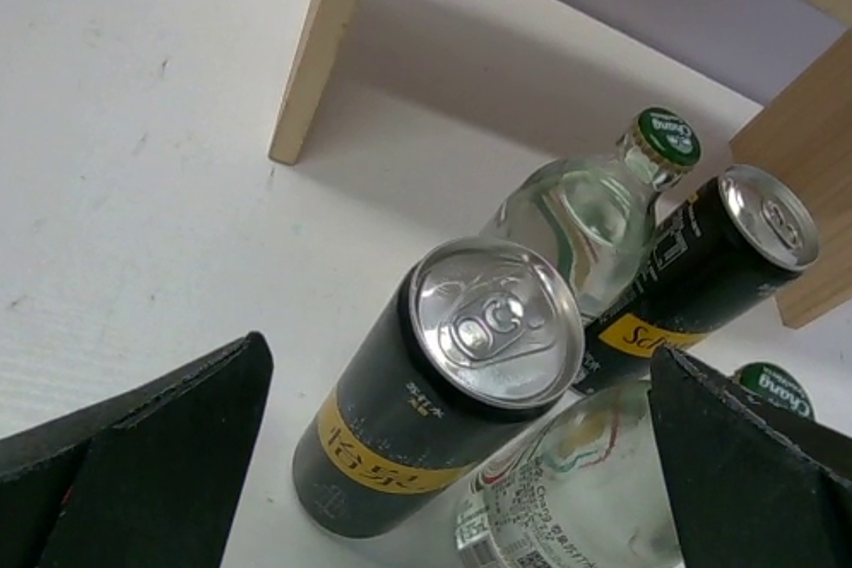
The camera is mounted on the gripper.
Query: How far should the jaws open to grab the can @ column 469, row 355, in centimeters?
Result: 5.2 cm
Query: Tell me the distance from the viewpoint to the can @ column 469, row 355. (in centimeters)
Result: 17.8 cm
